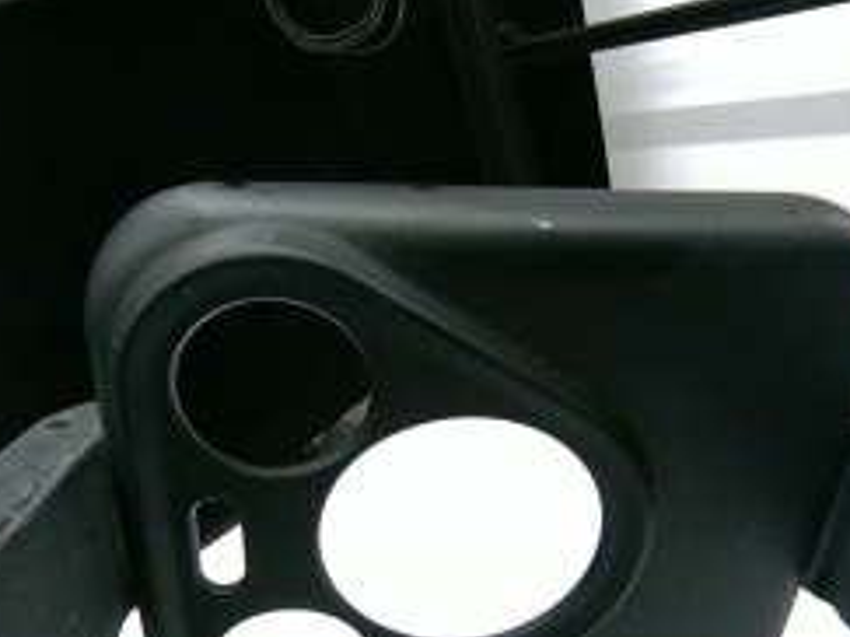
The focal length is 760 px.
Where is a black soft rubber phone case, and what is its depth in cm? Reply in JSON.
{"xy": [320, 316], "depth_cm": 7.6}
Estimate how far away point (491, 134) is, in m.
1.467
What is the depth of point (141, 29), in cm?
116.4
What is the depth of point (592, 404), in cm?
7.5
